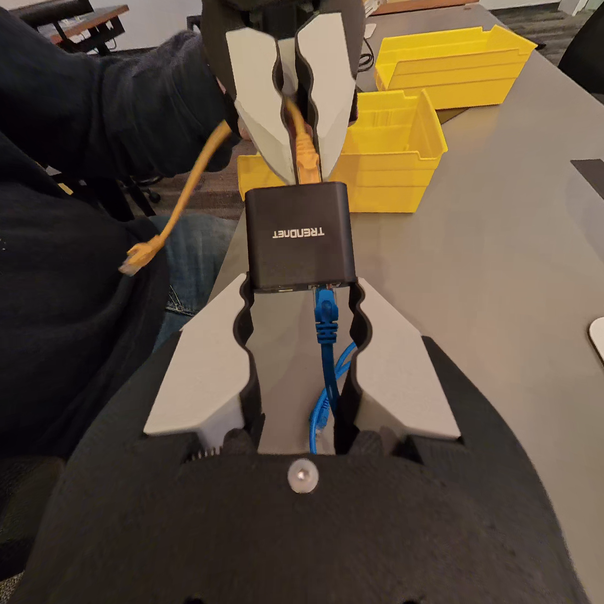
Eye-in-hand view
From where the picture was taken, the spot at (x=484, y=402) is about 68 millimetres away.
In camera coordinates, the spot at (x=134, y=42) has a depth of 3860 millimetres.
The spot at (x=471, y=40) lies at a distance from the spot at (x=572, y=441) of about 932 millimetres.
Of the spot at (x=471, y=40) and the spot at (x=526, y=503), the shallower in depth is the spot at (x=526, y=503).
The image puts the spot at (x=572, y=441) at a depth of 226 millimetres.
The distance between the lens and the spot at (x=314, y=107) is 137 millimetres.
